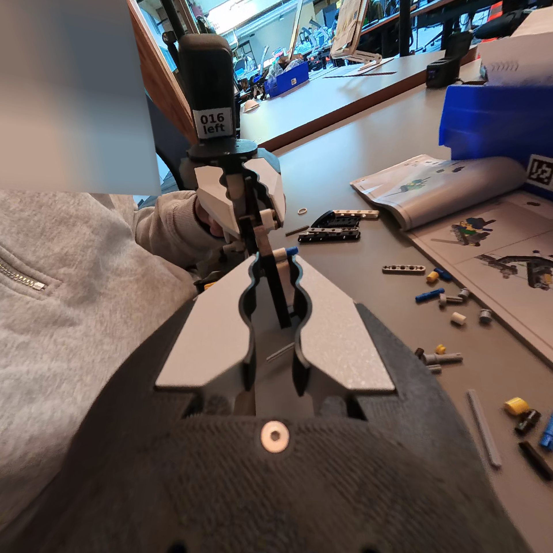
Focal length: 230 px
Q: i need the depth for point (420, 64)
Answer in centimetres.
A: That's 75.9 cm.
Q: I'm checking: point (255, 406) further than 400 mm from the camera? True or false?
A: false
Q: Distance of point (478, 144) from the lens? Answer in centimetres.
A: Around 27.8 cm.
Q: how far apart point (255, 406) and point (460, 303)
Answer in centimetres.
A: Approximately 19.3 cm.
